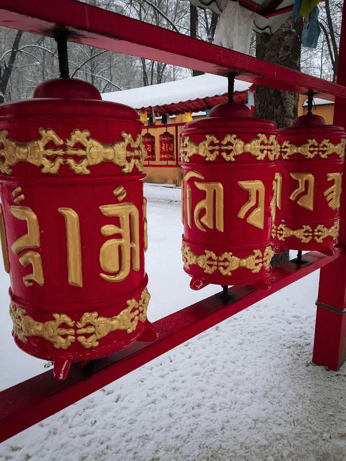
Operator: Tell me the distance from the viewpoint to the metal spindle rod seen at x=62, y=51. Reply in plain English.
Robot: The camera is separated from the metal spindle rod seen at x=62, y=51 by 3.8 feet.
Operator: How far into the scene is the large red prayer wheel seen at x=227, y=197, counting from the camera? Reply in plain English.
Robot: Measured from the camera, the large red prayer wheel seen at x=227, y=197 is 4.9 feet away.
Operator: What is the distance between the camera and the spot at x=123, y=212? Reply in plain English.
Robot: Relative to the camera, the spot at x=123, y=212 sits at a depth of 3.8 feet.
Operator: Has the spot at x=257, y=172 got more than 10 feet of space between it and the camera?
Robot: nope
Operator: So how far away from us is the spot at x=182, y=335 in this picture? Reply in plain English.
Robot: The spot at x=182, y=335 sits 5.0 feet from the camera.
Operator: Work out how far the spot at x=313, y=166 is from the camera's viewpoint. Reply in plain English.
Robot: The range from the camera to the spot at x=313, y=166 is 6.2 feet.
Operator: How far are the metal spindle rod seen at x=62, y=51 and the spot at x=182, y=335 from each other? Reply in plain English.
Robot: The real-world distance between the metal spindle rod seen at x=62, y=51 and the spot at x=182, y=335 is approximately 3.1 feet.
